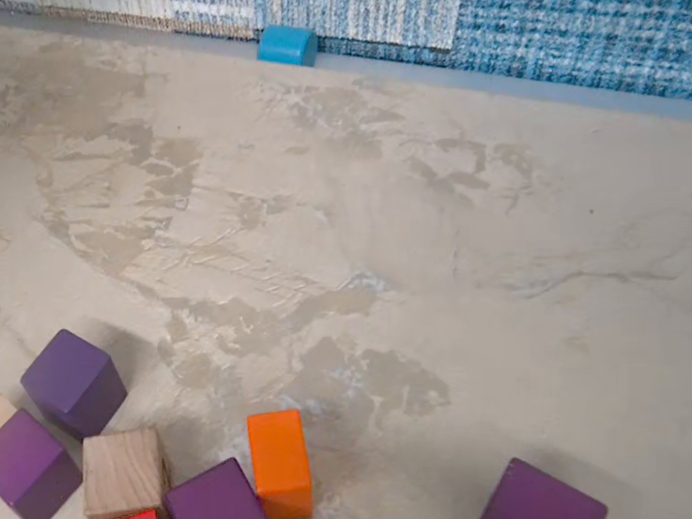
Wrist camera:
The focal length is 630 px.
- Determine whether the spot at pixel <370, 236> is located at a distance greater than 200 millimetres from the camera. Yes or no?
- yes
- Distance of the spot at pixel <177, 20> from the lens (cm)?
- ~47.7 centimetres
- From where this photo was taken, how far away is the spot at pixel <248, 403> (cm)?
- ~27.3 centimetres
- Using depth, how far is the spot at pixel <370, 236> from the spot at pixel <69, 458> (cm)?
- ~17.7 centimetres
